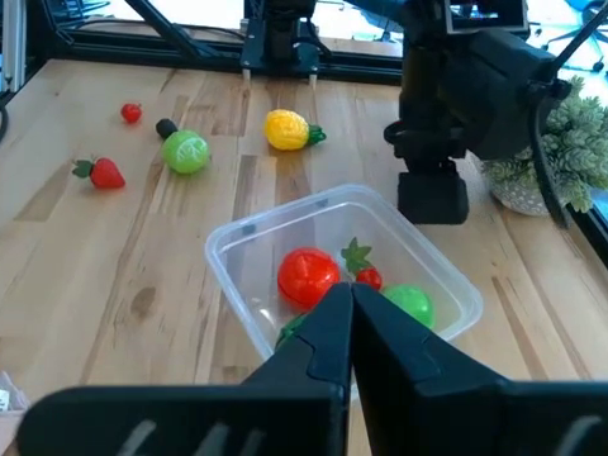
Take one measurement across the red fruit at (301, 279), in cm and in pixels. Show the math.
Actual size ≈ 5.3 cm
Edge pixels: (284, 297), (327, 254)
Apparent size = √((327 - 284)² + (297 - 254)²) = 61 px
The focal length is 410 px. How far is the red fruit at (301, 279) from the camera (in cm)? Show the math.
Depth = focal length · actual size / apparent size = 410 · 5.3 / 61 = 35.6 cm
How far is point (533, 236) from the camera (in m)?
0.478
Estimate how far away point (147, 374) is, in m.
0.315
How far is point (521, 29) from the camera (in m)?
0.302
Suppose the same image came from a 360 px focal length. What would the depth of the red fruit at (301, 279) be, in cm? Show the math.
Depth = focal length · actual size / apparent size = 360 · 5.3 / 61 = 31.3 cm
